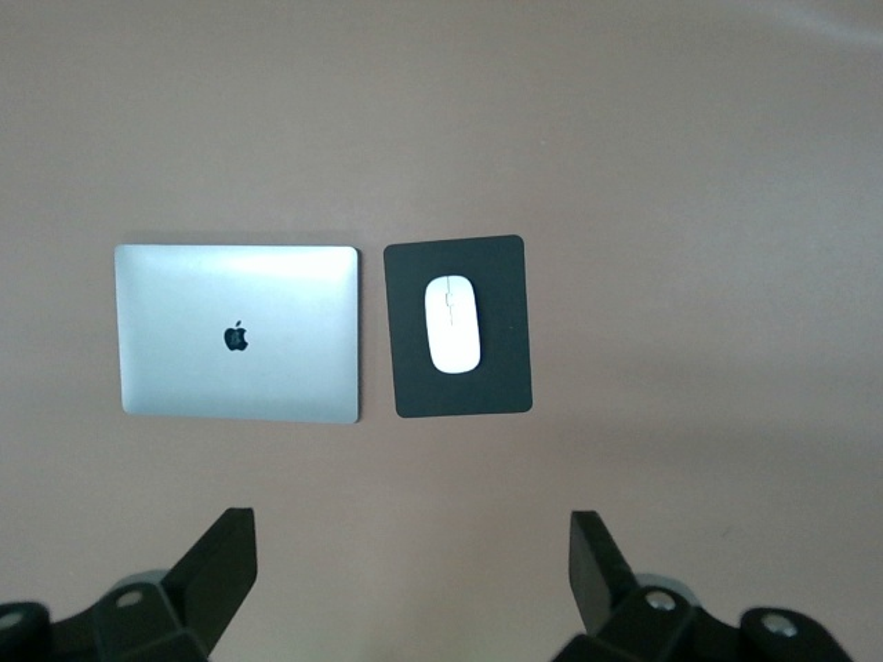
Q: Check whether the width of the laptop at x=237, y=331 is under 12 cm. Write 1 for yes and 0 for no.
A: 0
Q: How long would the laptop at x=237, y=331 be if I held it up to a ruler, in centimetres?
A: ~30.4 cm
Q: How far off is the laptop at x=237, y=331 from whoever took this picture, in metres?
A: ~0.646 m
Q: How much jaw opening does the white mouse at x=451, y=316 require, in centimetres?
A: ~5.7 cm
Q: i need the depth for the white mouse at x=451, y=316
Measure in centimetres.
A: ~61.1 cm
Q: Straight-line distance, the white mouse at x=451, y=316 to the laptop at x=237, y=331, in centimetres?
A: ~26.2 cm
